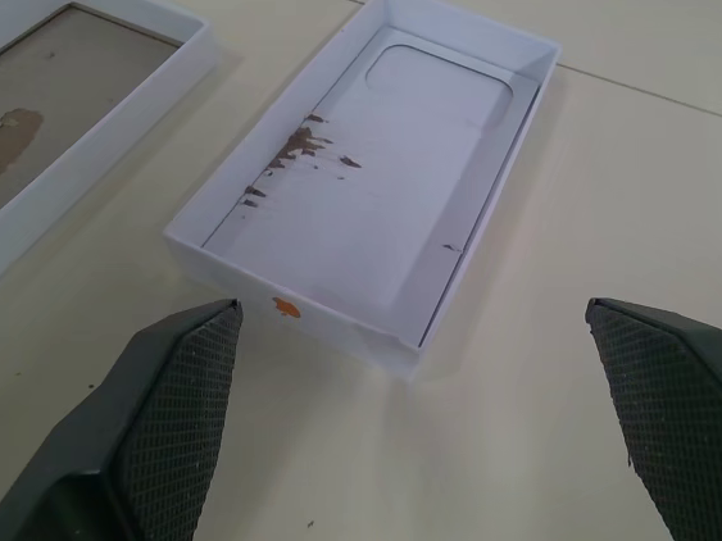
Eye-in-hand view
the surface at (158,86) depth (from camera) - 8.8 in
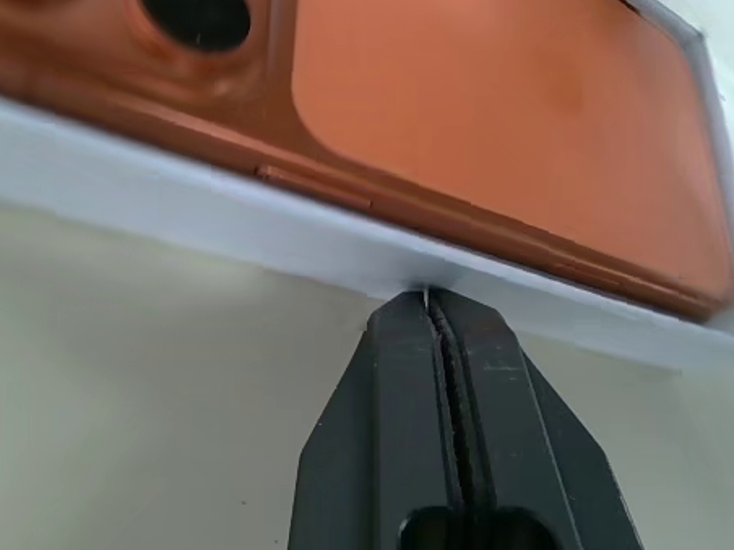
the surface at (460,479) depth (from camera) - 2.4 in
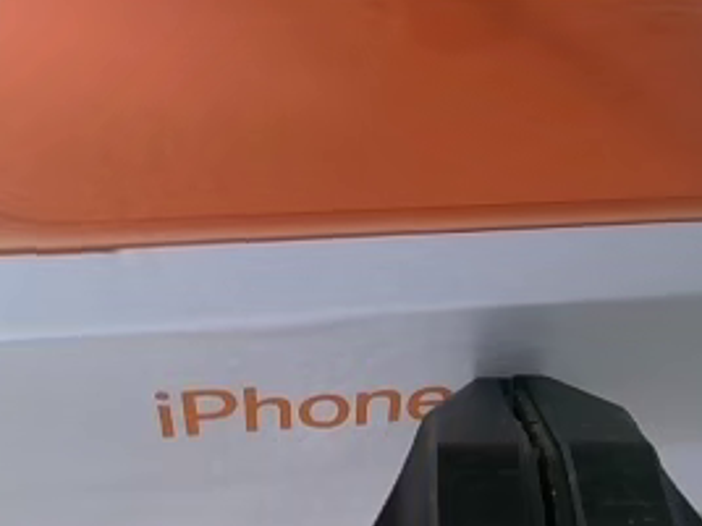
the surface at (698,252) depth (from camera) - 3.7 in
